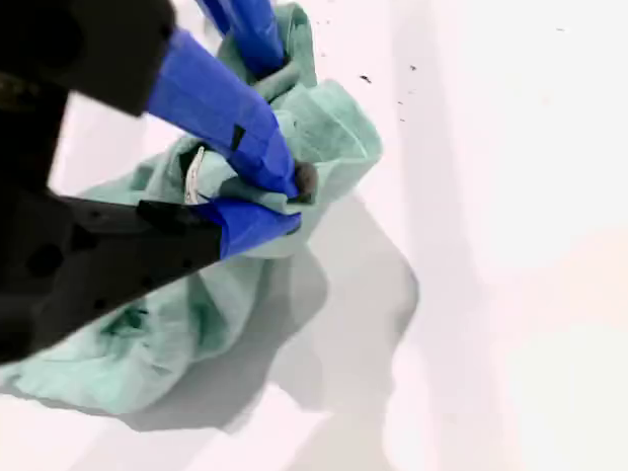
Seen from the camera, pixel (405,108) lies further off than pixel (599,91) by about 34 millimetres.
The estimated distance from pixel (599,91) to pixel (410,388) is 107 millimetres.
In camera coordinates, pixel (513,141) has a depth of 130 millimetres.
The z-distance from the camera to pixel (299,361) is 142 millimetres.
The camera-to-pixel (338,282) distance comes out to 145 millimetres.
